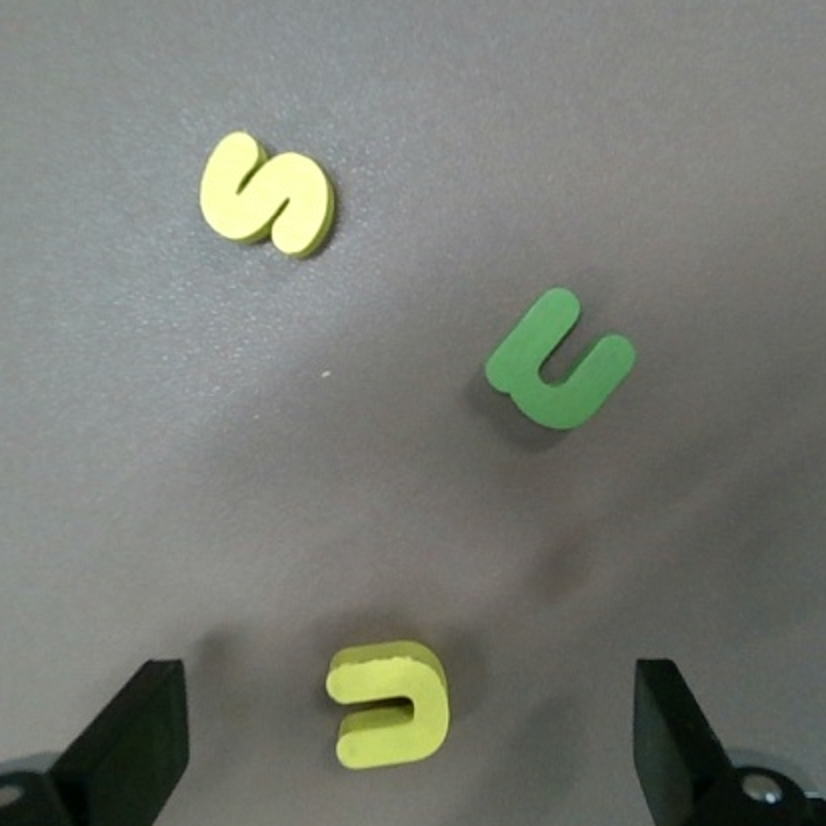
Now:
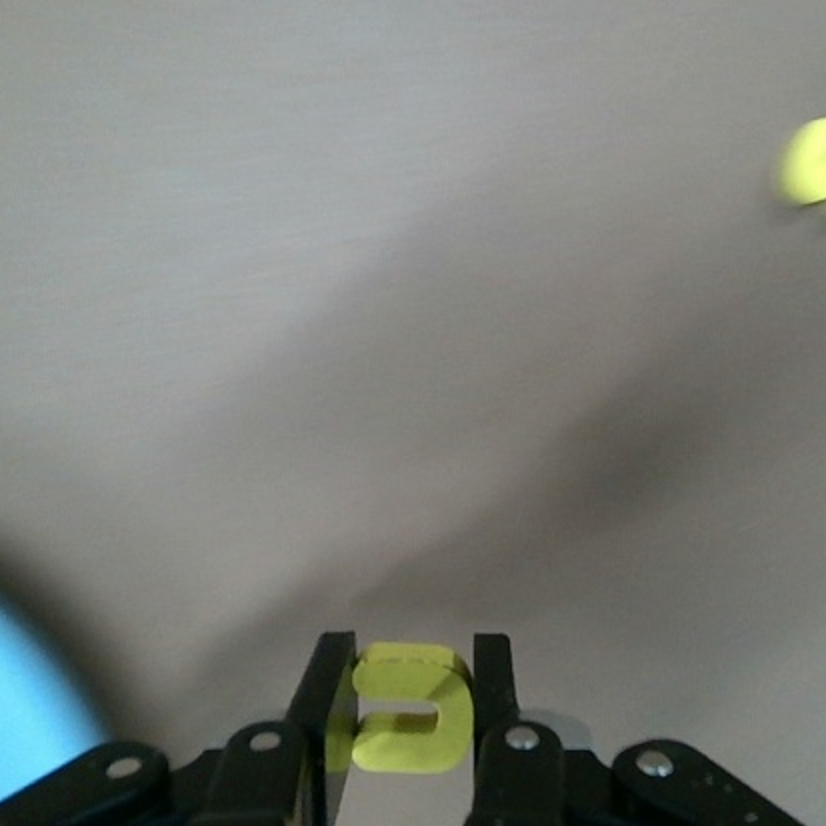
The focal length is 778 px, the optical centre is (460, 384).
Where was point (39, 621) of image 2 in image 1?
out of view
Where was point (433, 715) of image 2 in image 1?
moved
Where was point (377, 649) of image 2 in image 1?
moved
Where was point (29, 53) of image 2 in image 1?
out of view
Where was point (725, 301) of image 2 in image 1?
[135, 371]
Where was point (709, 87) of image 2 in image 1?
[99, 99]
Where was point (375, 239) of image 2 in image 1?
out of view
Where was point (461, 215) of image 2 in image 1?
out of view
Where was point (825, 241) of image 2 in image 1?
[266, 295]
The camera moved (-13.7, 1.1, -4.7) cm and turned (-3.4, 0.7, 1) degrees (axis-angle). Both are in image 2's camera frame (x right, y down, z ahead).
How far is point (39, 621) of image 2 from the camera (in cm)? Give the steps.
Match in image 1: out of view, so can't triangulate
Depth ~ 20.2 cm
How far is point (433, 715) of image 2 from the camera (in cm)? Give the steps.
Match in image 1: it moved, so can't triangulate
Depth ~ 14.8 cm
